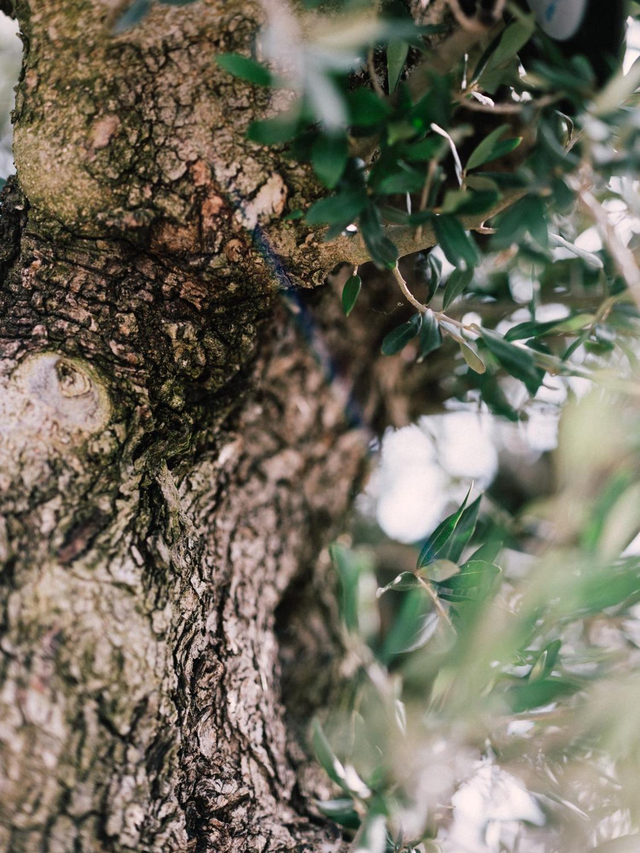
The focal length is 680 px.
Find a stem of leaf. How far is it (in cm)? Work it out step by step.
Location: (436, 602)
Edge pixels: (420, 577), (455, 632)
Span in the image = √((455 - 420)² + (632 - 577)²) = 65 px
Physical span ≈ 3.8 cm
Depth = focal length × physical span / span in the image = 680 × 3.8 / 65 = 39.8 cm
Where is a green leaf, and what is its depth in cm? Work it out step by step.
Location: (347, 582)
Edge pixels: (343, 545), (352, 631)
Span in the image = √((352 - 343)² + (631 - 545)²) = 86 px
Physical span ≈ 5.0 cm
Depth = focal length × physical span / span in the image = 680 × 5.0 / 86 = 39.5 cm
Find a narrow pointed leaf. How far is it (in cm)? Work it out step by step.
Location: (440, 535)
Edge pixels: (418, 568), (470, 486)
Span in the image = √((470 - 418)² + (568 - 486)²) = 97 px
Physical span ≈ 5.8 cm
Depth = focal length × physical span / span in the image = 680 × 5.8 / 97 = 40.7 cm
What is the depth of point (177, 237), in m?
0.373
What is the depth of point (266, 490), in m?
0.528
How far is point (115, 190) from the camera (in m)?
0.365
